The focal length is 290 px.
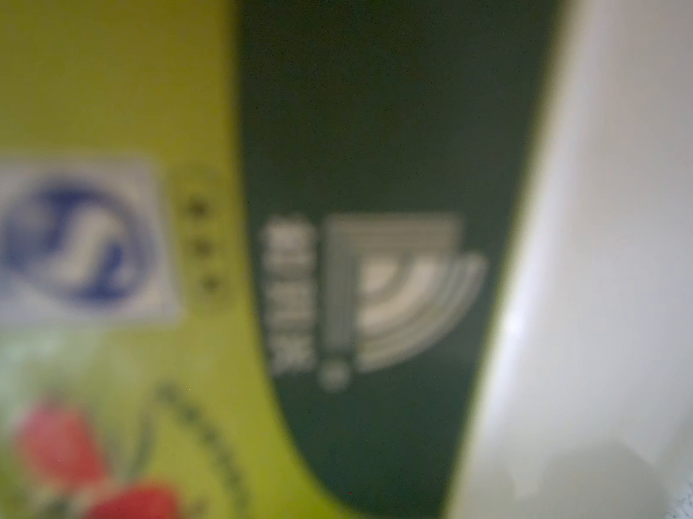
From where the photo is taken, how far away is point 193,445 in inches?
2.24

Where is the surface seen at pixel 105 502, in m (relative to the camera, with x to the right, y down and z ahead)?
(-0.048, 0.045, 0.056)

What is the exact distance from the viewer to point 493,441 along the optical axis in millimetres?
77

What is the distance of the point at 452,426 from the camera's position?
7.0 cm

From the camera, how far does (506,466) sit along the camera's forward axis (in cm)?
7.4

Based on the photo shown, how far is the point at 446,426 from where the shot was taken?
0.230ft

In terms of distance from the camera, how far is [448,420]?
0.070m

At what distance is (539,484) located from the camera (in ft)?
0.217

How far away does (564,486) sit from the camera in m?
0.084

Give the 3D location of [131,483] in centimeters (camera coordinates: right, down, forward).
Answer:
(-4.2, 4.1, 5.6)

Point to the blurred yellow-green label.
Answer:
(107, 112)
